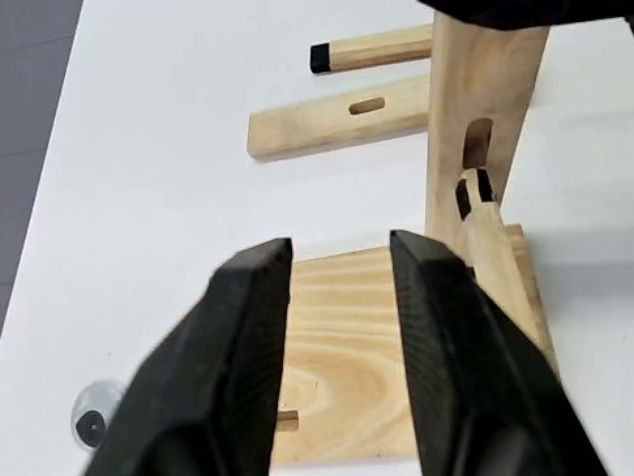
> Do you think the point at (343, 149) or the point at (210, 314) is closer to the camera?
The point at (210, 314).
> What is the depth value of the point at (330, 163)?
The camera is 318 mm from the point at (330, 163).
> the point at (543, 329) or the point at (204, 88) nearer to camera
Closer: the point at (543, 329)
> What's the distance to the point at (278, 333) from the camera position?
It's about 80 mm away.
